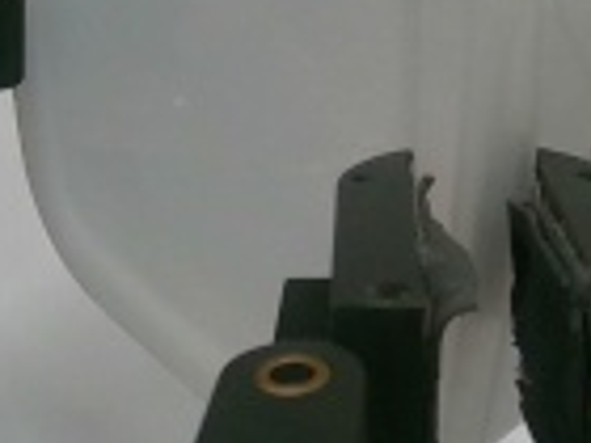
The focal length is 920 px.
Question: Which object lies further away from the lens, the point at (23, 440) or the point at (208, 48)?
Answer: point at (23, 440)

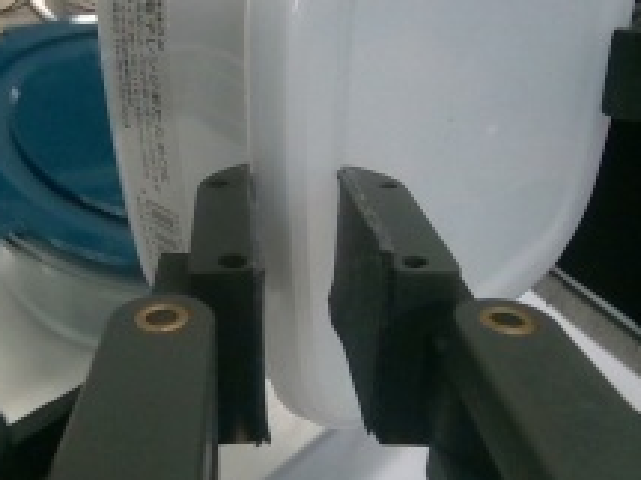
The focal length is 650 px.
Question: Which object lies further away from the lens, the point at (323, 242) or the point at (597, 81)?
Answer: point at (597, 81)

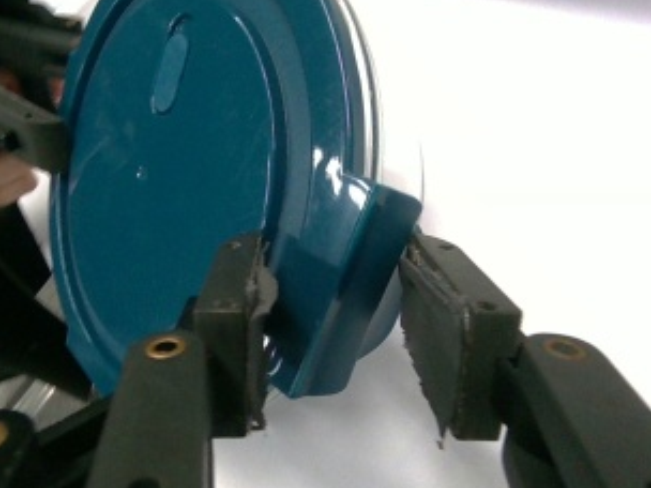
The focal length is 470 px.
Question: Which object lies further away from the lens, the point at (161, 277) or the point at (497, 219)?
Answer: point at (497, 219)

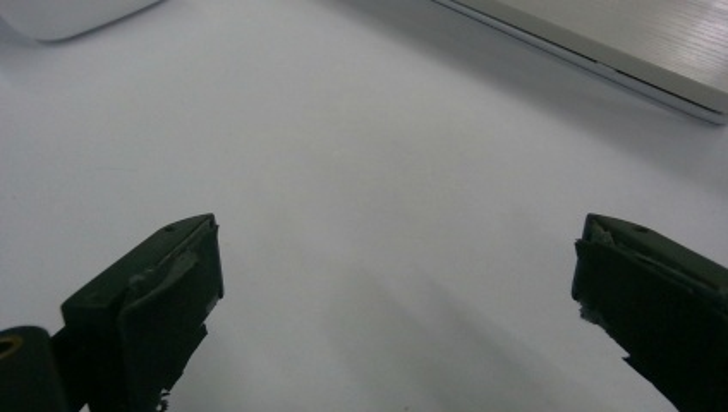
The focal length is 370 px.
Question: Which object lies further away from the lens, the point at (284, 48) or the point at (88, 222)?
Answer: point at (284, 48)

